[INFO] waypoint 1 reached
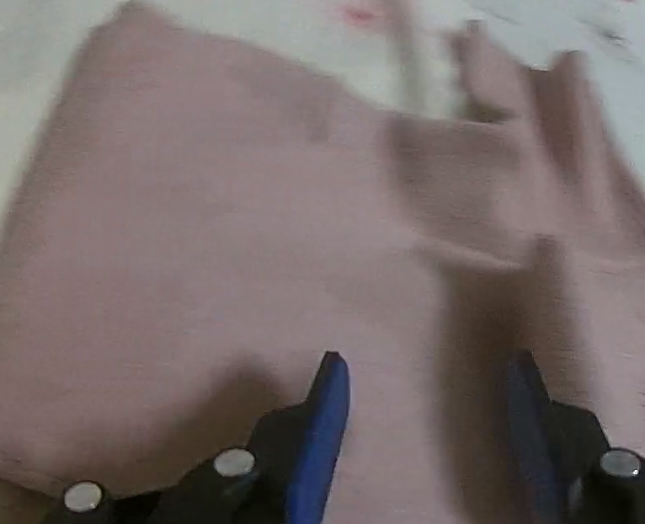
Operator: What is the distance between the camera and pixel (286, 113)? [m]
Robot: 0.189
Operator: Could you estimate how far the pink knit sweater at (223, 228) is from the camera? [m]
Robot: 0.156
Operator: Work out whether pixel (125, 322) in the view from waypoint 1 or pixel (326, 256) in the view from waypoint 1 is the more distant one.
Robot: pixel (326, 256) in the view from waypoint 1
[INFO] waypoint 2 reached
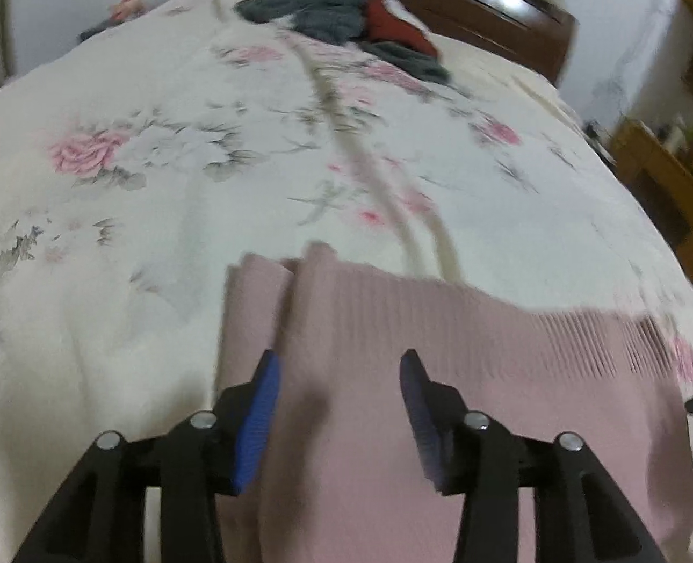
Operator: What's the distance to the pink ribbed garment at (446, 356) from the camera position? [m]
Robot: 0.224
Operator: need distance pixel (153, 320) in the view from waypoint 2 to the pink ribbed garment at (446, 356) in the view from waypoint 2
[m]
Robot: 0.195
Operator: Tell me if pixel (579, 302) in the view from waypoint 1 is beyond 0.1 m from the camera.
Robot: Yes.
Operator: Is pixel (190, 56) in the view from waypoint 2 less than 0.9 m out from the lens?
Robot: Yes.
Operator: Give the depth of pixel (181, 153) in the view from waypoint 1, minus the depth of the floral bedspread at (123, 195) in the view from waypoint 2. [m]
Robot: -0.072
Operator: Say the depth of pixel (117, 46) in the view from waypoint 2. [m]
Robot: 0.440
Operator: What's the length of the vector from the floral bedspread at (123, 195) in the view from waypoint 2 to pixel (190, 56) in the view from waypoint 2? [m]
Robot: 0.412
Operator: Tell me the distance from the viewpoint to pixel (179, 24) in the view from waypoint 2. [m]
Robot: 0.568
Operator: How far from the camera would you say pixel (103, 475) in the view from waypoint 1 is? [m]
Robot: 0.107
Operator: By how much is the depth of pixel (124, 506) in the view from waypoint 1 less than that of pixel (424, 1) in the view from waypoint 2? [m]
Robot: 0.926
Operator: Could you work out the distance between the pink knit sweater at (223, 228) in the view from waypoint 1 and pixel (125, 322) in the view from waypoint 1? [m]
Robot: 0.043
